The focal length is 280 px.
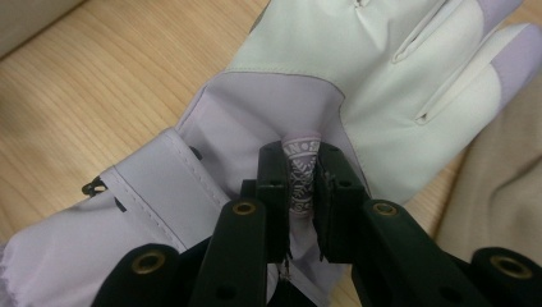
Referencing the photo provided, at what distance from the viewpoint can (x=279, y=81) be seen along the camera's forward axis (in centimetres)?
9.8

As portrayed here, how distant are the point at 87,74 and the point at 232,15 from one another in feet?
0.37

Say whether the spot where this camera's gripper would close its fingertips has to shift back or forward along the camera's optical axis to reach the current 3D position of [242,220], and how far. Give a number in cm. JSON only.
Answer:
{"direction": "back", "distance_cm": 4.7}

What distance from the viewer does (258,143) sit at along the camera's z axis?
10.6 cm

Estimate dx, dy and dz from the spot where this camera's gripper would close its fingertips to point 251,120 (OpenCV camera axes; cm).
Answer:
(-1.6, -1.9, -0.5)

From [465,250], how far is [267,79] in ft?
0.51

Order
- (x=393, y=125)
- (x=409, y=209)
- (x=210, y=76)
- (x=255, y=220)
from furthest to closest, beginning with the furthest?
1. (x=210, y=76)
2. (x=409, y=209)
3. (x=393, y=125)
4. (x=255, y=220)

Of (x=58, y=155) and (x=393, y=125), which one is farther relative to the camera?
(x=58, y=155)

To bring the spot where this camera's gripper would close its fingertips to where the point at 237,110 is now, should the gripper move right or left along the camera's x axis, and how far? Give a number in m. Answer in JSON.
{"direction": "left", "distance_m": 0.022}

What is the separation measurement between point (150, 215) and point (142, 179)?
0.037 ft

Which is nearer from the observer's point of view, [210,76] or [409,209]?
[409,209]

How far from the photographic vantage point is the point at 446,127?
0.390 feet

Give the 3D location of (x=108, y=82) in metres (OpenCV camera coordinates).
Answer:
(-0.115, -0.050, 0.195)

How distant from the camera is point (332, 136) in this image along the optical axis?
118 millimetres

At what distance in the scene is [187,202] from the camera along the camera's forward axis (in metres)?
0.09

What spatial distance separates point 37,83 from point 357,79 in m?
0.22

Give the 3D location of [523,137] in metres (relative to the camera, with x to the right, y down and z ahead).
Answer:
(0.157, -0.010, 0.172)

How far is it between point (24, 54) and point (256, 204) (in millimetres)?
232

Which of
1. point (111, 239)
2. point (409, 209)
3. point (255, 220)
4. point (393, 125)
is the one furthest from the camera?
point (409, 209)

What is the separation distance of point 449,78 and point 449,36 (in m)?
0.02

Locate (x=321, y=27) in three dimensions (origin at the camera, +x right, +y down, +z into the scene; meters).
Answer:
(0.018, -0.044, 0.097)

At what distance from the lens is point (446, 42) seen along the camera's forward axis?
106 mm

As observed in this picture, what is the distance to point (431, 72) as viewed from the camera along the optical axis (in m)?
0.11

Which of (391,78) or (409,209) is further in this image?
(409,209)

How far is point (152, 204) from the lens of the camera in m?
0.09

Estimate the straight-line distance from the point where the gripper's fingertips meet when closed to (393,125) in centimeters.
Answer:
4.9

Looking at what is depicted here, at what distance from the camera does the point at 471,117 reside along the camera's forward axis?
11.5 centimetres
